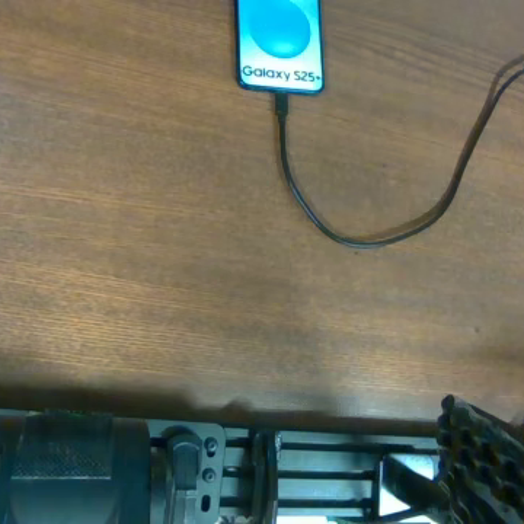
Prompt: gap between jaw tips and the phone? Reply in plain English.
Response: Close to 0.386 m.

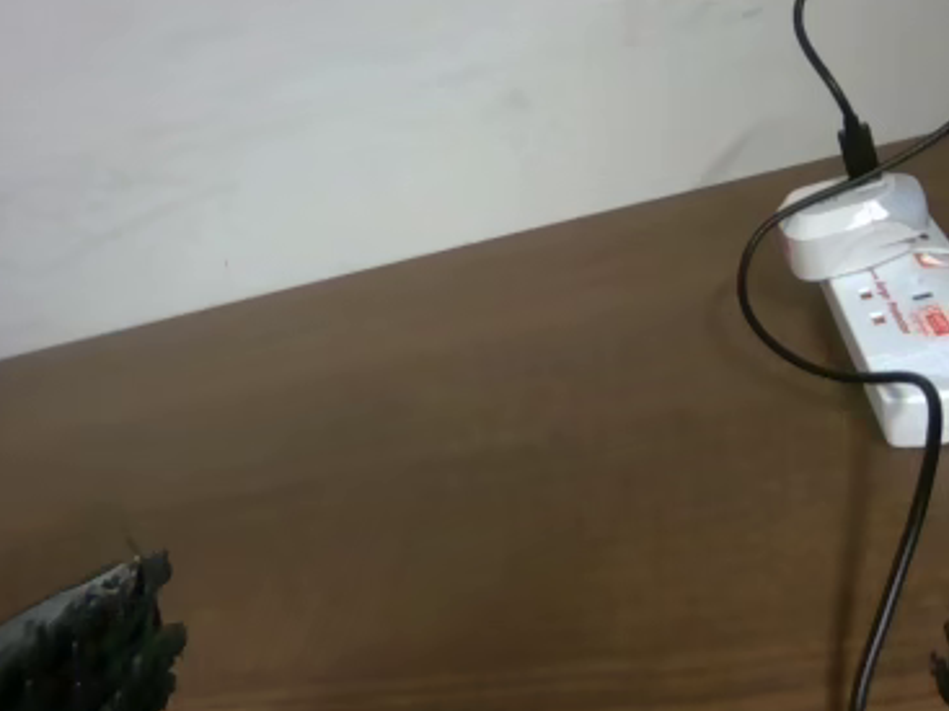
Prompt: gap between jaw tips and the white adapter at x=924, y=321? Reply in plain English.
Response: Close to 0.311 m.

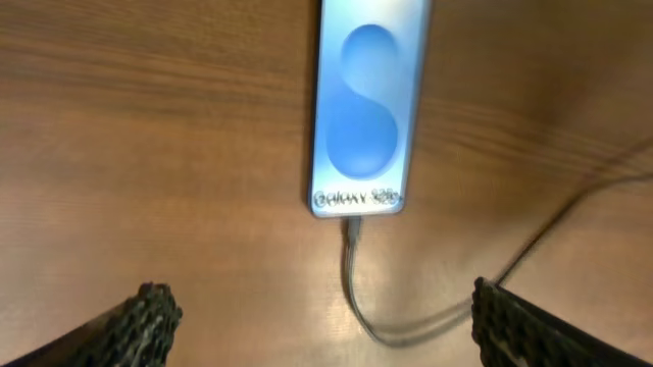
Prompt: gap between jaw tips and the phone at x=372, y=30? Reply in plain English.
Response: Close to 0.178 m.

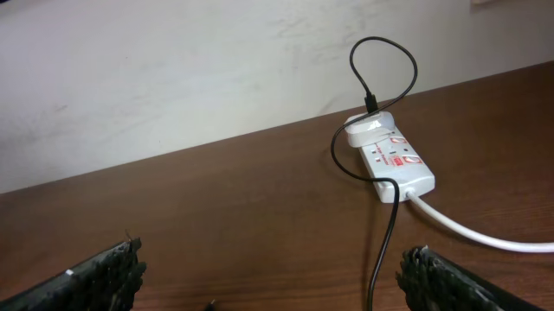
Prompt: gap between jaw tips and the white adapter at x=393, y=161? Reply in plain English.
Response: Close to 0.311 m.

